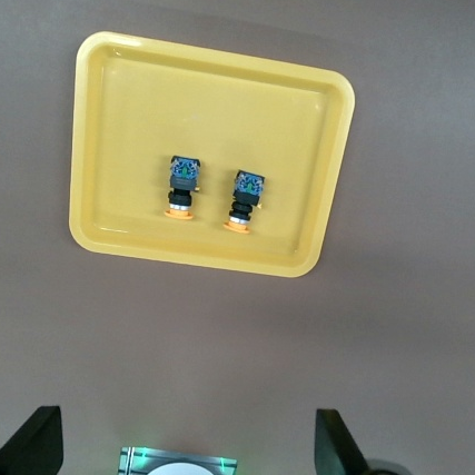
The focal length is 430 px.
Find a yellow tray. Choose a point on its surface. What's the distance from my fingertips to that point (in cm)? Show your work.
Where the fingertips would meet: at (193, 419), depth ≈ 16.4 cm
Yellow tray: at (197, 95), depth ≈ 53.6 cm
Forward = object depth − fingertip depth = 53.6 − 16.4 = 37.2 cm
Right of the fingertips ≈ -2.0 cm
Down from the fingertips ≈ -27.0 cm
Straight-line distance = √(forward² + right² + down²) = √(37.2² + (-2.0)² + (-27.0)²) = 46.0 cm
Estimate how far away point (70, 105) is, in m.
0.534
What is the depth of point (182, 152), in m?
0.559
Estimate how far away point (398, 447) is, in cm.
73.3
